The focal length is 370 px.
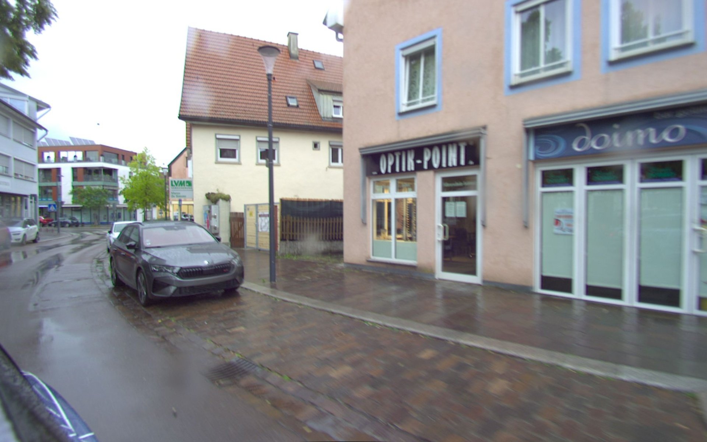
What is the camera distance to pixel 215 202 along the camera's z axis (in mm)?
16589

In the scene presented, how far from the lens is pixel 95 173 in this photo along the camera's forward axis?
59.6 m

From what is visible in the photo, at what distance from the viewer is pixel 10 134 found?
2684cm

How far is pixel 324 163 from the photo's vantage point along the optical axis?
742 inches

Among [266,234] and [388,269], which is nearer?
[388,269]

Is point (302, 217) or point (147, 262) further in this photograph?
point (302, 217)

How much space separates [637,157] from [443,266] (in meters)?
3.76

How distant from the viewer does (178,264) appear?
6407 millimetres

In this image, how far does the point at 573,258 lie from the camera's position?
6.18 m

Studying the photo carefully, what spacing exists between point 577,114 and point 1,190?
3430 cm

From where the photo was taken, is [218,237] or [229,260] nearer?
[229,260]

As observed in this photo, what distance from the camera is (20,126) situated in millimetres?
28556

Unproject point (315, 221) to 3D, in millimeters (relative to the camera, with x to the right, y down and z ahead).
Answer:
(-1178, 47, 13369)

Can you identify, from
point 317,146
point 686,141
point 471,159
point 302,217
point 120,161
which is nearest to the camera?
point 686,141

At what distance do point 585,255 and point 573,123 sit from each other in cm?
211

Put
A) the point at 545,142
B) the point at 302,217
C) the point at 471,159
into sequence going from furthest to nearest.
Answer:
the point at 302,217
the point at 471,159
the point at 545,142

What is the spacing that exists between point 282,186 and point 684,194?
15.3 m

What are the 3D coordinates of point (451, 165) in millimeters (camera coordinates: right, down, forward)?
(2148, -1096, 7625)

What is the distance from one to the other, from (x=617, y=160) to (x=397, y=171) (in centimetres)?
421

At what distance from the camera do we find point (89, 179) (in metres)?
59.6

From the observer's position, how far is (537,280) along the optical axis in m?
6.51

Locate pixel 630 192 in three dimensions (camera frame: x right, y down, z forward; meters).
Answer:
(4.30, -0.40, 5.61)

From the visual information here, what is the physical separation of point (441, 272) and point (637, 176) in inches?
148
